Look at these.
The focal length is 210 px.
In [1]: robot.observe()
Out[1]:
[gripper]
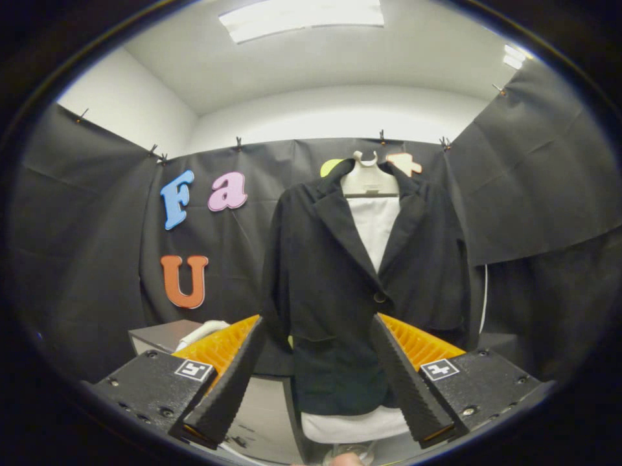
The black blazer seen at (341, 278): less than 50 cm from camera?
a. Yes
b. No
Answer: a.
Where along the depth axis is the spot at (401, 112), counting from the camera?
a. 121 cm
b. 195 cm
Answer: a.
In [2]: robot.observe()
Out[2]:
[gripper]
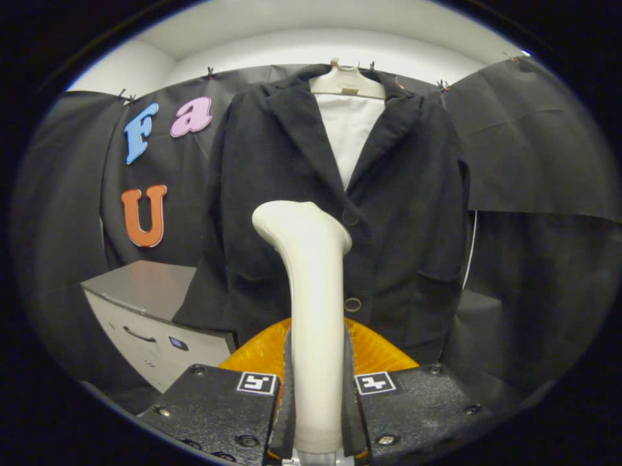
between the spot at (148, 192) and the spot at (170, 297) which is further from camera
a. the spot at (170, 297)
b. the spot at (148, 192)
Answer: b.
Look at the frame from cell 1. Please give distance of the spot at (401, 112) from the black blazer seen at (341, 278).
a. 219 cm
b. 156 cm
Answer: b.
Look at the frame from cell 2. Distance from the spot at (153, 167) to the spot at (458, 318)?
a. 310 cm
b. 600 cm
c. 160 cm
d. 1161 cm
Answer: c.
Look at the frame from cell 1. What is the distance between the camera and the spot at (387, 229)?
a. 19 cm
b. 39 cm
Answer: b.
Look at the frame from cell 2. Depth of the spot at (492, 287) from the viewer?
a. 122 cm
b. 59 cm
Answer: b.
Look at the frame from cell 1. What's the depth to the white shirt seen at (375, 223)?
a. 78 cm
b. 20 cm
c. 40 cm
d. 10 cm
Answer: c.
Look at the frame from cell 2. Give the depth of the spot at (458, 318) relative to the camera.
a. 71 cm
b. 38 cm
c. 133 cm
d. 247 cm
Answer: a.
